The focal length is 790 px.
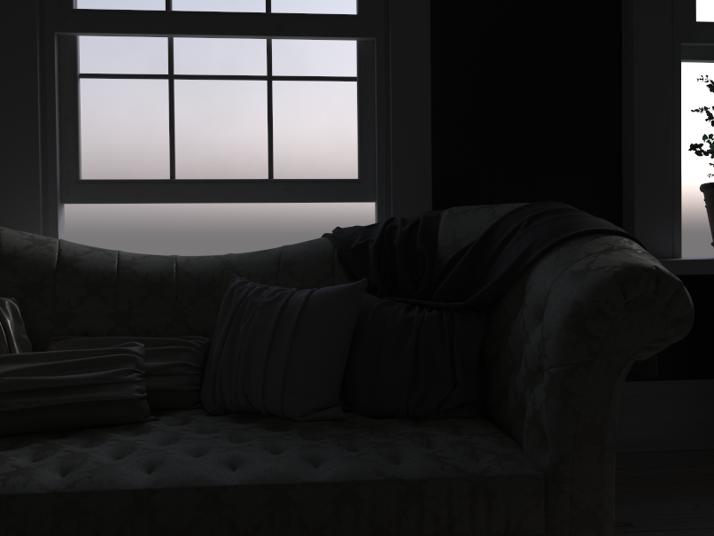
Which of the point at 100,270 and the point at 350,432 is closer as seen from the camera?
the point at 350,432

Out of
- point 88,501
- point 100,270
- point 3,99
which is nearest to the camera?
point 88,501

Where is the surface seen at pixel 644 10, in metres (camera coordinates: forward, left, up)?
(3.50, -1.30, 1.17)

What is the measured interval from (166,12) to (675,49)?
229 centimetres

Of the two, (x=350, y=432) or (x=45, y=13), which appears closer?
(x=350, y=432)

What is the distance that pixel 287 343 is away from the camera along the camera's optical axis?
247 centimetres

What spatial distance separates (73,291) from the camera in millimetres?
2803

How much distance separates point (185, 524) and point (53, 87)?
2.18 meters

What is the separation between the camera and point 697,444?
12.1ft

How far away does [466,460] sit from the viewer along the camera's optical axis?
6.68ft

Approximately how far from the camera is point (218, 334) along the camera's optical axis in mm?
2663

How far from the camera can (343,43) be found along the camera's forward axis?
351 cm

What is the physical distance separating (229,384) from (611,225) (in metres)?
1.30

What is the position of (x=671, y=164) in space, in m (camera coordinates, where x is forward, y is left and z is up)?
(3.54, -1.43, 0.47)

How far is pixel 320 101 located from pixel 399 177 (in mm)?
499

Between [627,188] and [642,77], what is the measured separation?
0.50 m

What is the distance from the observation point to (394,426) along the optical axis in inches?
92.5

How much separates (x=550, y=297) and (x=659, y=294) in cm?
30

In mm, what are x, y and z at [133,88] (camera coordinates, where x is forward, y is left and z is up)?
(3443, 976, 785)

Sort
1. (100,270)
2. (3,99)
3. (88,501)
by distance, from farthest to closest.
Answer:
(3,99), (100,270), (88,501)

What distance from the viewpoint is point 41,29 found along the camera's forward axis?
334 centimetres

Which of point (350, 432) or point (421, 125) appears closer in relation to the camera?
point (350, 432)

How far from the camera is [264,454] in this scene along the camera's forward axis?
2085 mm
